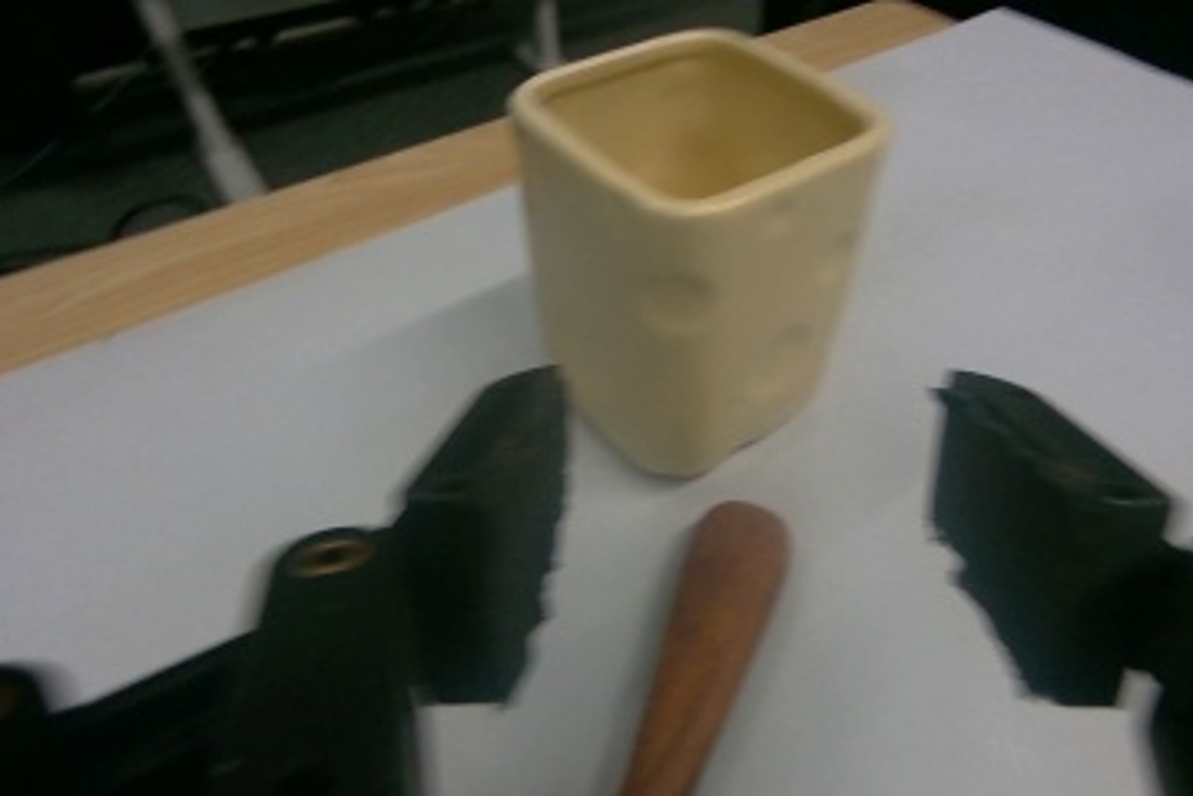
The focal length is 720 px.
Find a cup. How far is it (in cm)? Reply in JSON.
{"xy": [704, 150], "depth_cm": 24.3}
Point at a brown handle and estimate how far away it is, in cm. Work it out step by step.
Pixel: (737, 555)
Edge pixels: (664, 642), (746, 669)
Apparent size = √((746 − 664)² + (669 − 642)²) = 86 px
Actual size ≈ 2.3 cm
Distance from the camera = focal length × actual size / apparent size = 720 × 2.3 / 86 = 19.3 cm
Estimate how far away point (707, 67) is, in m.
0.227
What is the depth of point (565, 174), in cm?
18.3
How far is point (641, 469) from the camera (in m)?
0.252
